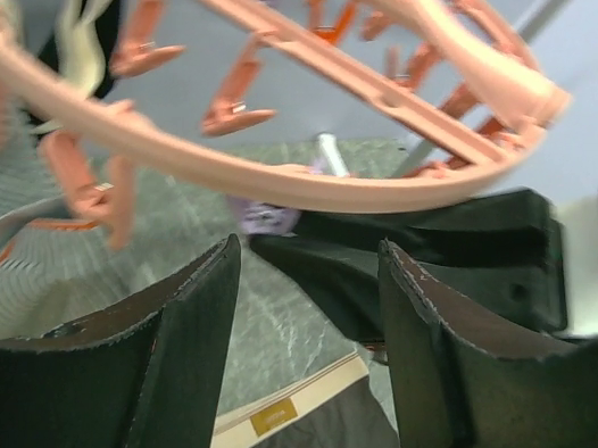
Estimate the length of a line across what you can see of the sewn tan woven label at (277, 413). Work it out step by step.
Physical size ≈ 5.4 cm
Endpoints: (254, 427), (294, 405)
Size in pixels = √((294 - 254)² + (427 - 405)²) = 46 px
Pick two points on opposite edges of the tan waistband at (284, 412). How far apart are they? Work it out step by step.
Physical size ≈ 3.9 cm
Endpoints: (274, 393), (291, 423)
Size in pixels = √((291 - 274)² + (423 - 393)²) = 34 px
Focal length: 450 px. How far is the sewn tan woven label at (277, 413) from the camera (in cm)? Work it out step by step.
Depth = focal length × physical size / size in pixels = 450 × 5.4 / 46 = 52.8 cm
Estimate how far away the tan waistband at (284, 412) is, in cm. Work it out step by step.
Depth = focal length × physical size / size in pixels = 450 × 3.9 / 34 = 51.6 cm
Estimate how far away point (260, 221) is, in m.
0.197
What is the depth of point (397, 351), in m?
0.112
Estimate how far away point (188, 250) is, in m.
0.581
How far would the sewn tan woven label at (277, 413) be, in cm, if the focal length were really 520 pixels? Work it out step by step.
Depth = focal length × physical size / size in pixels = 520 × 5.4 / 46 = 61.0 cm
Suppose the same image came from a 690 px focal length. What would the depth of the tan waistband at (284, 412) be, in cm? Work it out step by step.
Depth = focal length × physical size / size in pixels = 690 × 3.9 / 34 = 79.1 cm
